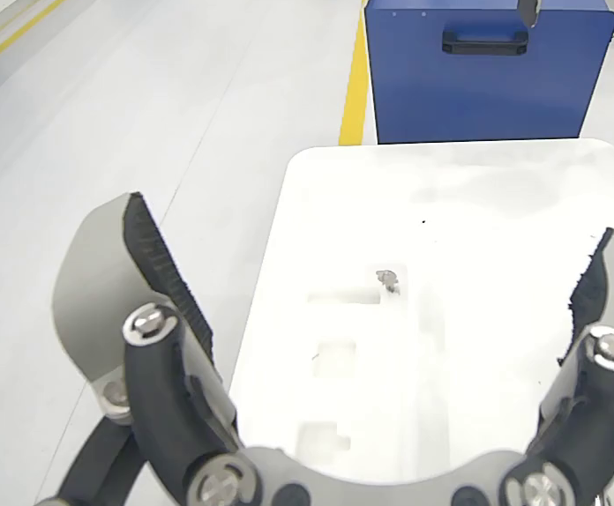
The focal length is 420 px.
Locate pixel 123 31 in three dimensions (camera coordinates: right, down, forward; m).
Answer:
(-1.187, -1.424, 2.772)

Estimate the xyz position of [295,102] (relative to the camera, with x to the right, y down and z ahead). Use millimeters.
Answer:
(-56, -699, 1949)

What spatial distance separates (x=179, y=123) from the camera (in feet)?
6.557

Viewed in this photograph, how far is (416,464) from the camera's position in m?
0.448

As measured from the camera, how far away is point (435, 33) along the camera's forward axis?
2.143 ft

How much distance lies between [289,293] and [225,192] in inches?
45.75

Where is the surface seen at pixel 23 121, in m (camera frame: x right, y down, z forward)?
(-1.424, -0.666, 2.273)

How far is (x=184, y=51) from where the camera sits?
7.993 feet

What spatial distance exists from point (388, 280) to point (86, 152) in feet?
6.133

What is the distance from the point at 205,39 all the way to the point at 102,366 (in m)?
2.782

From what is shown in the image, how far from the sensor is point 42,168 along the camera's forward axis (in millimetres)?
1983

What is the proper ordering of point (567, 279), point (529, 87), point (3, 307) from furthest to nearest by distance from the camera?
1. point (3, 307)
2. point (529, 87)
3. point (567, 279)

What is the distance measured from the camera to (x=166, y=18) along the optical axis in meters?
2.789

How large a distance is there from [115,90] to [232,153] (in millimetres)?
965

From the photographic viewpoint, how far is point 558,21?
0.574 metres

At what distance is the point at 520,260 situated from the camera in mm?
565

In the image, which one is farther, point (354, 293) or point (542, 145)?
point (542, 145)

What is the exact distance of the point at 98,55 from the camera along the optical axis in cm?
260.1

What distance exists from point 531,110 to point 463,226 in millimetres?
290

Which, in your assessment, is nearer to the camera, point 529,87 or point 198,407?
point 198,407

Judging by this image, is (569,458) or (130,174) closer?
(569,458)

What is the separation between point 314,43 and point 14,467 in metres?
2.134

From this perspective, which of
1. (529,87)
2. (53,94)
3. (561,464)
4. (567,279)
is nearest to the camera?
(561,464)
